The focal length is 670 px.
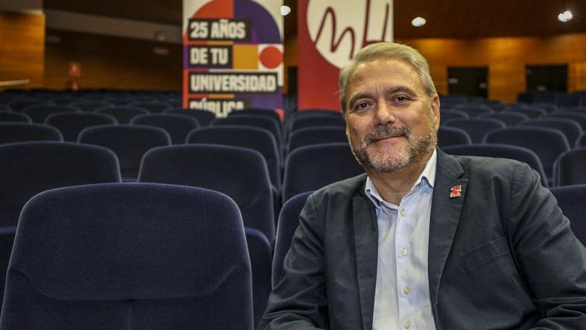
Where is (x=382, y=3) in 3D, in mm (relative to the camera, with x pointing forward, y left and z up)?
(7790, -1024, 1844)

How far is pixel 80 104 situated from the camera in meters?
8.20

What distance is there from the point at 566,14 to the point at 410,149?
1683 cm

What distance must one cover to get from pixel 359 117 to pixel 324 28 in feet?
20.3

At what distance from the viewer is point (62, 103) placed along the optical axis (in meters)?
9.07

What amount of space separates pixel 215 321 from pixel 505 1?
15.8 m

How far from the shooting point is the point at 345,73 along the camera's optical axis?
183 centimetres

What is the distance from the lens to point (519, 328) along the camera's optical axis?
1.49 m

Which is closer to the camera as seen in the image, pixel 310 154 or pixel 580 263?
pixel 580 263

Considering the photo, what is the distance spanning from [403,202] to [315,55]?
6293 millimetres

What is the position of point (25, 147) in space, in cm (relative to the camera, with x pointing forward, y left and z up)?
(292, 117, 8)

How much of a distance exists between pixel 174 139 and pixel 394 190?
3.73 metres

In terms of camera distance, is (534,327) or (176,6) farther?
(176,6)

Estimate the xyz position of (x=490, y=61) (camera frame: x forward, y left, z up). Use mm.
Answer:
(20176, -5838, 3064)

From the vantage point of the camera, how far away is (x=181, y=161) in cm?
307

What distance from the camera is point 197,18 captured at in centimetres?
748

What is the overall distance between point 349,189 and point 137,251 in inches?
21.8

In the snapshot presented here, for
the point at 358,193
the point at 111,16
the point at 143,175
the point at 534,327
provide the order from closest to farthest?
the point at 534,327, the point at 358,193, the point at 143,175, the point at 111,16

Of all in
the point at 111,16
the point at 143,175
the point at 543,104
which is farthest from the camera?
the point at 111,16

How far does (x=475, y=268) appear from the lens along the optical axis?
150 cm

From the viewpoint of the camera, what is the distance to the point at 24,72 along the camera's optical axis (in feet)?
55.7

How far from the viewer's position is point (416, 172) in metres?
1.72

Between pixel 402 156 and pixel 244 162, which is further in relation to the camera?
pixel 244 162
